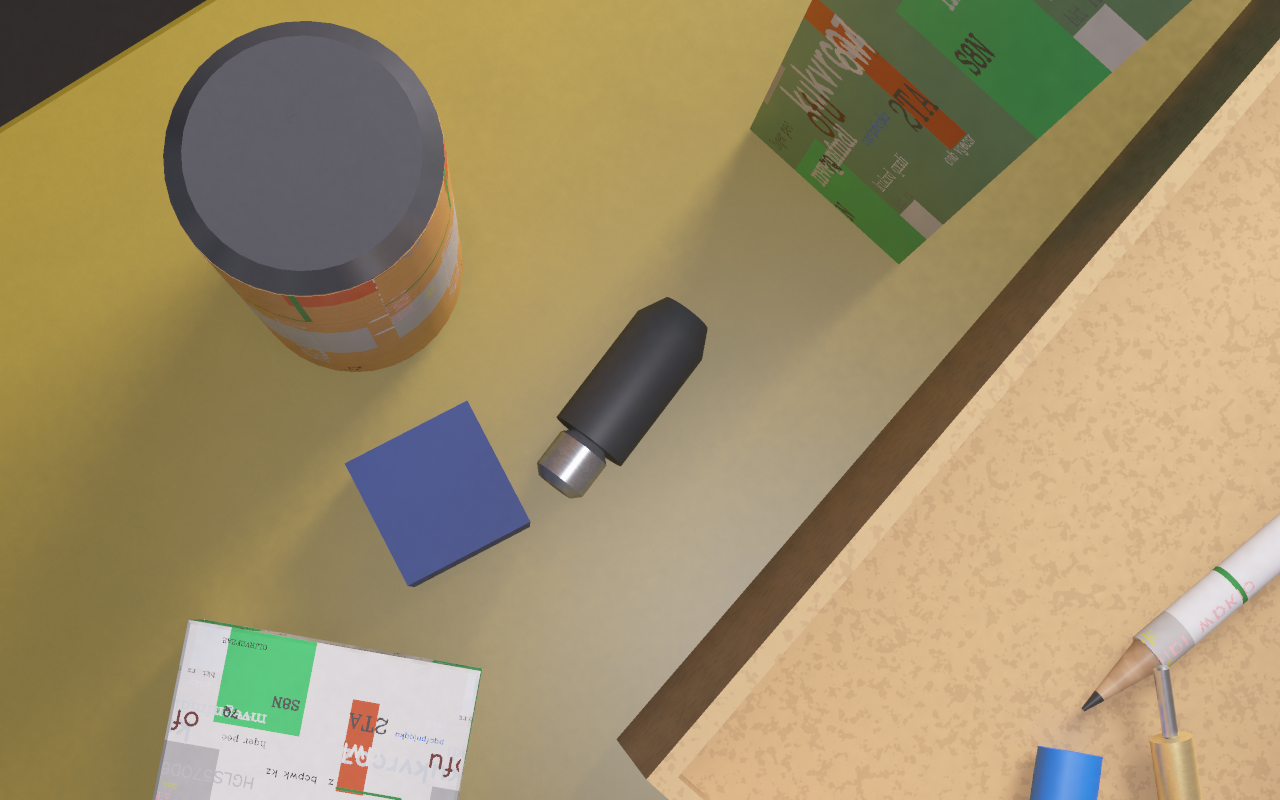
greater camera distance (the surface at (x=184, y=213), the block at (x=438, y=494)):
The block at (x=438, y=494)
farther item, the can at (x=320, y=191) vs the plug at (x=624, y=395):
The plug
farther from viewpoint the surface at (x=330, y=113) vs the surface at (x=1009, y=292):
The surface at (x=1009, y=292)
the surface at (x=882, y=139)/the surface at (x=997, y=198) closer to camera:
The surface at (x=882, y=139)
range to the surface at (x=950, y=768):
51.0 cm
depth at the surface at (x=595, y=676):
51.0 cm
